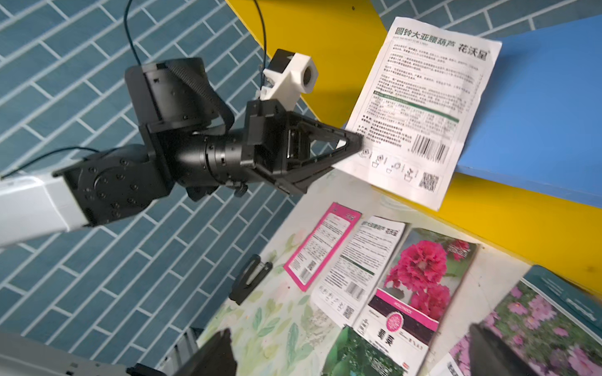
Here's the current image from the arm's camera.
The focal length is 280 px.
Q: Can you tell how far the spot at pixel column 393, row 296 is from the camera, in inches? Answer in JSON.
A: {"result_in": 14.8}
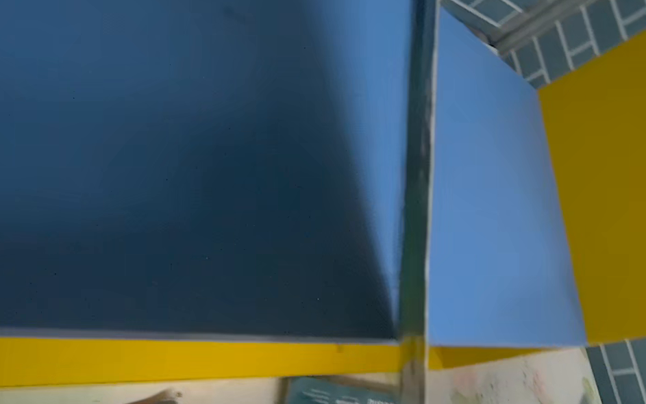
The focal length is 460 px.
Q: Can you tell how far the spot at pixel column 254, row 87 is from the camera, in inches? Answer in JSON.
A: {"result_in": 6.8}
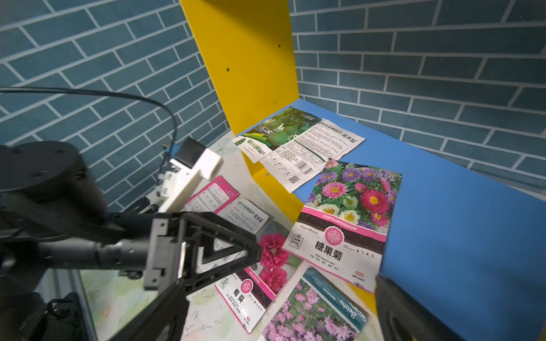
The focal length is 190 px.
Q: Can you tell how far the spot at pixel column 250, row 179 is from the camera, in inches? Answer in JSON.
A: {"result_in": 22.3}
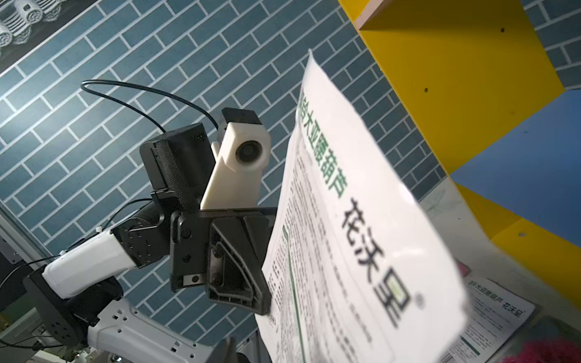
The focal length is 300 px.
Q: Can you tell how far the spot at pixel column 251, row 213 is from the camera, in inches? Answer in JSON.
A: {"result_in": 10.0}
